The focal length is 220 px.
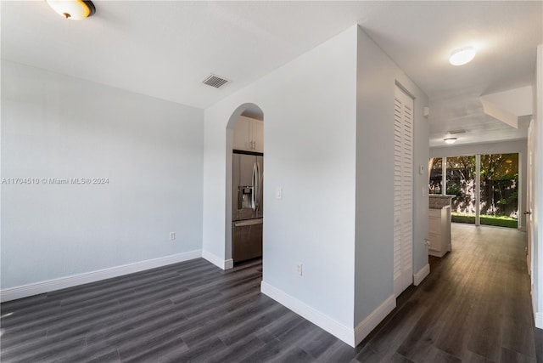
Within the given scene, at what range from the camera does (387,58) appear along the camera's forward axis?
231 cm

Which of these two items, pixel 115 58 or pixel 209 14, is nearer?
pixel 209 14

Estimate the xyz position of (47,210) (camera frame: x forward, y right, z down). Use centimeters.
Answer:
(273, -272, 35)

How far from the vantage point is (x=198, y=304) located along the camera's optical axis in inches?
98.1

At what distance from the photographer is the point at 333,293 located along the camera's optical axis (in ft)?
6.59

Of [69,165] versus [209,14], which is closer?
[209,14]

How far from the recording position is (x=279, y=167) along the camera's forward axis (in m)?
2.58

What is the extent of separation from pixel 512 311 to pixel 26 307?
16.9 ft

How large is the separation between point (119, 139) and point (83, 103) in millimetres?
582

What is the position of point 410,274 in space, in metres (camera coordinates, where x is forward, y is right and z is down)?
(2.92, 1.80, 1.20)

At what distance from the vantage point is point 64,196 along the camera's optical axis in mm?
2834

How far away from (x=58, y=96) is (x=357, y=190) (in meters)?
3.66

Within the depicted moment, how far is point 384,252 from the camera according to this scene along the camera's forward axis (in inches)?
90.0

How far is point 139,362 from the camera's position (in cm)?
169

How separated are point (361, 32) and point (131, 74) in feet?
8.72

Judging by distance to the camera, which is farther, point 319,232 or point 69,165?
point 69,165

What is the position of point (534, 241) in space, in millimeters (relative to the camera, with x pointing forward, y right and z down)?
(2406, 2823, 636)

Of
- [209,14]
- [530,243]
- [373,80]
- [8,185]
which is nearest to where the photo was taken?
[209,14]

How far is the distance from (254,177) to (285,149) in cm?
150

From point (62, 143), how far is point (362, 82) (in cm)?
354

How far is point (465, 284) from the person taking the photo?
3008 millimetres

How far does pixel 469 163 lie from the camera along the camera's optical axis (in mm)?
7859

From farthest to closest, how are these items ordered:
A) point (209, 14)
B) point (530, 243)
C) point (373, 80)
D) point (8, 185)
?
point (530, 243) > point (8, 185) > point (373, 80) > point (209, 14)
